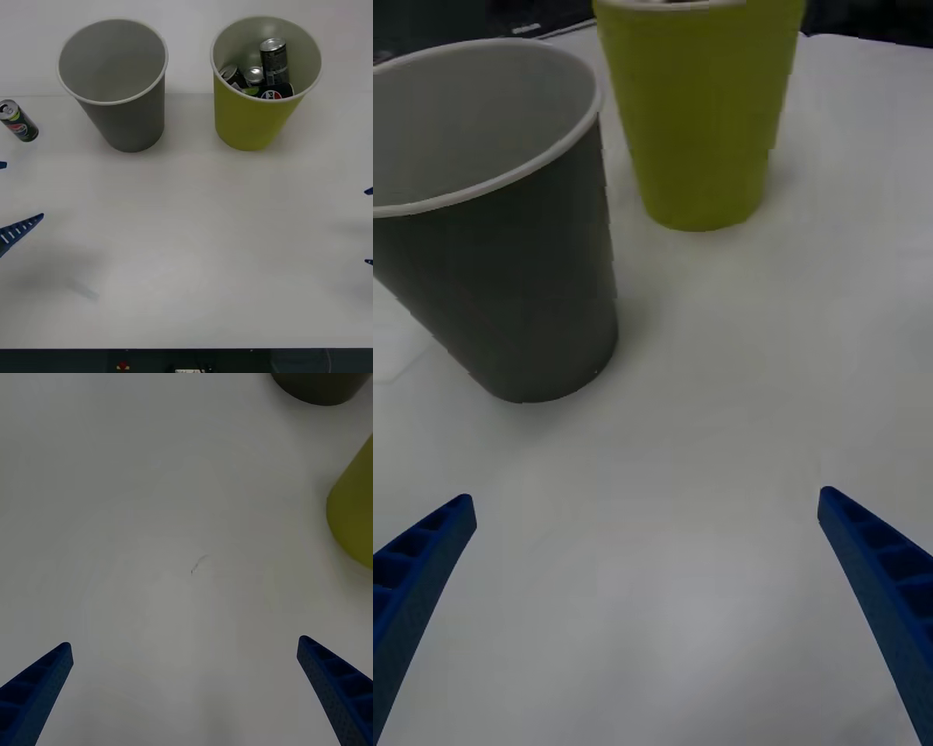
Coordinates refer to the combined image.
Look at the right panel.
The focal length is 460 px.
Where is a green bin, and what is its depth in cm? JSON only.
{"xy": [698, 111], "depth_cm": 41.7}
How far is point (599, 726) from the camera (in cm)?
28.7
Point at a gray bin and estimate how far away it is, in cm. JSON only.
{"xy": [496, 234], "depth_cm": 25.7}
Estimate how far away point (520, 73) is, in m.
0.347
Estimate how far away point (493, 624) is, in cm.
32.4
